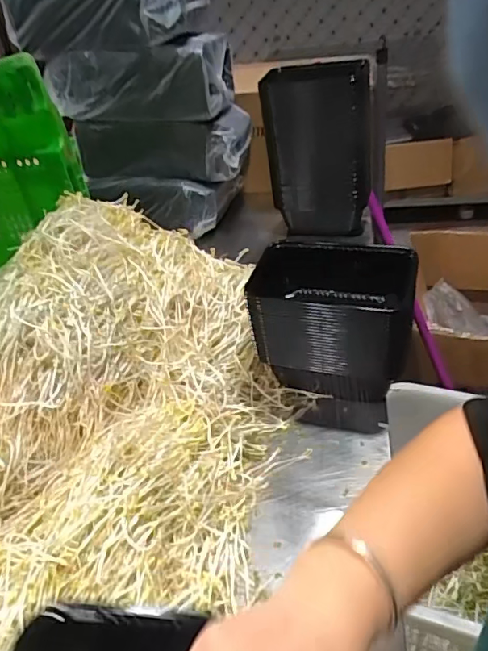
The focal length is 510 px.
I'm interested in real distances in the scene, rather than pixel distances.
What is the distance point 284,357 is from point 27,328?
0.28 meters

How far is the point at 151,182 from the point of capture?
1033 millimetres

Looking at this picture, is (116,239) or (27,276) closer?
(27,276)

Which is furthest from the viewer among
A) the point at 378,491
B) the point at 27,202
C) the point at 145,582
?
the point at 27,202

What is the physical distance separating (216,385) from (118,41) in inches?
26.81

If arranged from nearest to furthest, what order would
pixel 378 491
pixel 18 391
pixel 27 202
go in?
pixel 378 491 → pixel 18 391 → pixel 27 202

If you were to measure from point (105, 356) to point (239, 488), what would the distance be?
8.18 inches

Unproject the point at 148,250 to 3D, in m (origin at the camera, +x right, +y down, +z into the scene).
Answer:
(-0.127, -0.100, 0.678)

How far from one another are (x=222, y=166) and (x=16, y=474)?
74.9 cm

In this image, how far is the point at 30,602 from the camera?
0.41 meters

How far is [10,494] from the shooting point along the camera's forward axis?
488 mm

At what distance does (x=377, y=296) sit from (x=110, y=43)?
691 millimetres

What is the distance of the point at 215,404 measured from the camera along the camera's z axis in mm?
610

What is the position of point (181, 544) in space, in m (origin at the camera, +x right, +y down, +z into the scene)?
(-0.058, 0.205, 0.479)

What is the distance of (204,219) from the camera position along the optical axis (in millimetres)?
1041

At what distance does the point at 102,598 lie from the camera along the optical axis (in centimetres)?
43.0

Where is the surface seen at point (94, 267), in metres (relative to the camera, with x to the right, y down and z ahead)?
(-0.174, -0.068, 0.597)

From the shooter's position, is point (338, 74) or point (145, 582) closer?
point (145, 582)

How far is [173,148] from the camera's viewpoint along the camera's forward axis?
3.268ft

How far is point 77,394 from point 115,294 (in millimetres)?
125

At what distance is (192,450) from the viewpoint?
0.54m

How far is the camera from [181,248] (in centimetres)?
71.8

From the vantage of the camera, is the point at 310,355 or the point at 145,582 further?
the point at 310,355
